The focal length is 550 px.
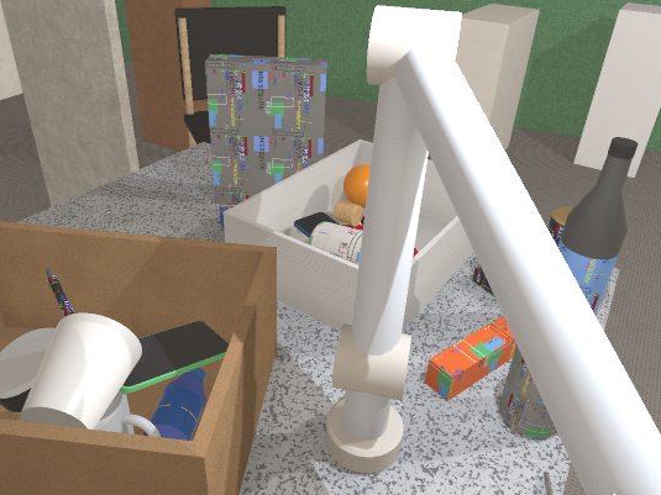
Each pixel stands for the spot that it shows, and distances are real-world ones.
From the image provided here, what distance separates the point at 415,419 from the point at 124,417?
1.105ft

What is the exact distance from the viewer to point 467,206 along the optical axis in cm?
38.1

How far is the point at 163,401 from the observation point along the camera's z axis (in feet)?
2.023

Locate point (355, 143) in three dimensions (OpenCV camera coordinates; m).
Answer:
(0.051, -0.212, 1.102)

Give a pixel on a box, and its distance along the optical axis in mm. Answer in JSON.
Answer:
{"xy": [471, 359], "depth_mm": 704}

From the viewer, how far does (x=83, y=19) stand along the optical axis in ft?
4.983

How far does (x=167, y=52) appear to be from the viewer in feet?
8.794

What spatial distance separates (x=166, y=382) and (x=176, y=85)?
235.0 centimetres

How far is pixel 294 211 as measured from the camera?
99.7 centimetres

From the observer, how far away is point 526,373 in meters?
0.618

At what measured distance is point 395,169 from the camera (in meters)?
0.482

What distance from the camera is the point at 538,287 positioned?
33.8 cm

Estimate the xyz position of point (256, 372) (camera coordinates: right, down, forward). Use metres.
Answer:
(-0.082, 0.139, 0.616)

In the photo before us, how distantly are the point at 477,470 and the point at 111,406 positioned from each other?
410 mm

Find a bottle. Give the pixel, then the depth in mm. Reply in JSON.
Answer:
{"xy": [598, 225], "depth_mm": 702}

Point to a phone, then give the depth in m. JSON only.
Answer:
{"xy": [174, 354], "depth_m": 0.622}
